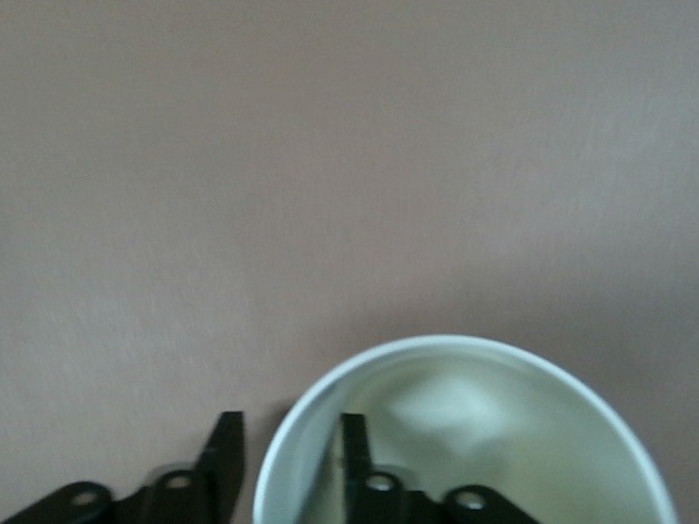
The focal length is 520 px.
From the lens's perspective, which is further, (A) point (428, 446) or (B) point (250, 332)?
(B) point (250, 332)

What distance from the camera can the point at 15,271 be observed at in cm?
18.9

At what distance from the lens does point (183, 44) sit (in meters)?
0.20

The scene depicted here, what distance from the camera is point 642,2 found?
207mm

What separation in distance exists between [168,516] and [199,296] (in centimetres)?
9.4

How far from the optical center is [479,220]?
193 mm

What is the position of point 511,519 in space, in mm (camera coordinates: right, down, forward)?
(33, 53, 106)

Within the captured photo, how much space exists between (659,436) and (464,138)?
126 mm

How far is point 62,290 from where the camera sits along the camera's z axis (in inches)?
7.41

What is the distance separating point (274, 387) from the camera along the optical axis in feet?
0.60

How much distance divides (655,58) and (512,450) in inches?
6.20

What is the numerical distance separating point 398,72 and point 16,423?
0.636 ft

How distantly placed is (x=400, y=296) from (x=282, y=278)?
0.04 m

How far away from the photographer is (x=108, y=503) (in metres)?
0.11

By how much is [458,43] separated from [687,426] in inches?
6.36

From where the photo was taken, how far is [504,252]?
0.19m

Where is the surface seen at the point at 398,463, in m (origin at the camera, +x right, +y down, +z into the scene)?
(0.016, 0.065, 0.167)

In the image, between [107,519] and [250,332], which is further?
[250,332]

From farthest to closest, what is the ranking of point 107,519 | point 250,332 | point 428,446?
point 250,332 > point 428,446 > point 107,519

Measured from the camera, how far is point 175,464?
0.18 meters

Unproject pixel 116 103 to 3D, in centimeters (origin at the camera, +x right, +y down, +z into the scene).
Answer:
(-9.2, -6.3, 19.9)

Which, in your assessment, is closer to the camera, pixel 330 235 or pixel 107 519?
pixel 107 519

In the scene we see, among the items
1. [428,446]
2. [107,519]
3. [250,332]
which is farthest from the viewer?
[250,332]
